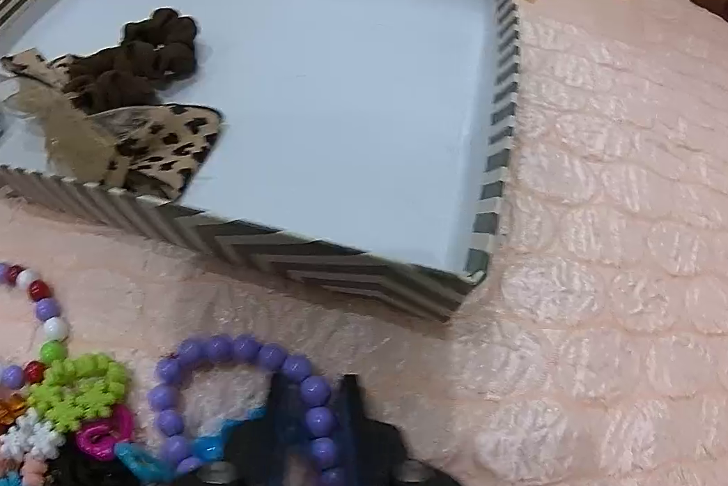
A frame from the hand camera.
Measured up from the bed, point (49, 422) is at 1.8 centimetres.
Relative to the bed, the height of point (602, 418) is 0.0 centimetres.
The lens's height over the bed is 13.3 centimetres.
